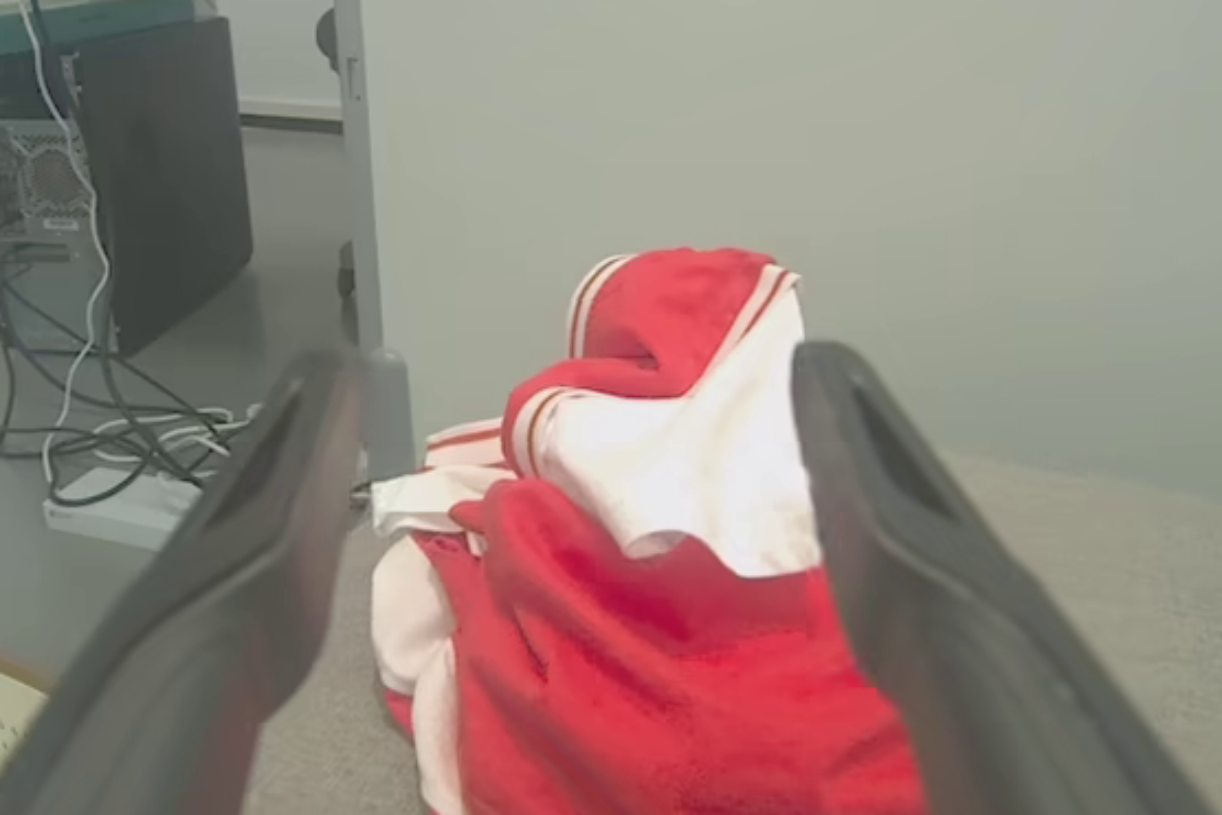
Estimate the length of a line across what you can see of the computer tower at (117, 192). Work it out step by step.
Physical size ≈ 43.3 cm
Opposite edges: (91, 41), (144, 346)
Size in pixels = √((144 - 91)² + (346 - 41)²) = 310 px
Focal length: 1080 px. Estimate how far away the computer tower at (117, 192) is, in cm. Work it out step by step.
Distance = focal length · physical size / size in pixels = 1080 · 43.3 / 310 = 150.9 cm
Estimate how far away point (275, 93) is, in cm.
257.9
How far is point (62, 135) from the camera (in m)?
1.364
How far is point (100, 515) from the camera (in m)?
1.093
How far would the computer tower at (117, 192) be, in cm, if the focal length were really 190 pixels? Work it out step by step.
Distance = focal length · physical size / size in pixels = 190 · 43.3 / 310 = 26.5 cm
